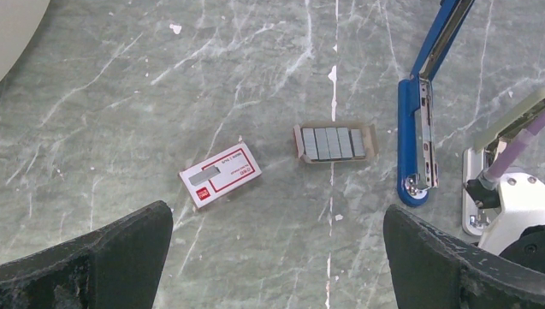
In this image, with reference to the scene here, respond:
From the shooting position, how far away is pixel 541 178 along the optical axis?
0.460 meters

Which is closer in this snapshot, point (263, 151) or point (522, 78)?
point (263, 151)

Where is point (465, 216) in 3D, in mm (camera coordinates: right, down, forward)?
(221, 70, 407)

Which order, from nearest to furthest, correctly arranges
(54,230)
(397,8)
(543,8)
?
(54,230), (397,8), (543,8)

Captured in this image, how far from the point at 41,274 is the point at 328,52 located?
1.323ft

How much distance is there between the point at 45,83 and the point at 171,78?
0.112 metres

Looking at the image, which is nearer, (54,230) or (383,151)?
(54,230)

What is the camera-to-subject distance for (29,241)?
308 millimetres

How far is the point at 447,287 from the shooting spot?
3.38 inches

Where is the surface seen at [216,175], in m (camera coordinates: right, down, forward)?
(-0.052, 0.020, 0.345)

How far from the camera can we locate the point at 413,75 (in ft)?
1.406

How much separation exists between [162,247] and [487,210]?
0.803ft

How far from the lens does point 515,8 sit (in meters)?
0.544

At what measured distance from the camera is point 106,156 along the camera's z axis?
343 mm

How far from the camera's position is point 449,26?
1.266ft

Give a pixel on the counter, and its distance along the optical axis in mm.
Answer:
(186, 62), 389 mm

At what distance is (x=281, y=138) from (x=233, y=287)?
0.155 metres

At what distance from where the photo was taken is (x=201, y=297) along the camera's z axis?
32.5cm
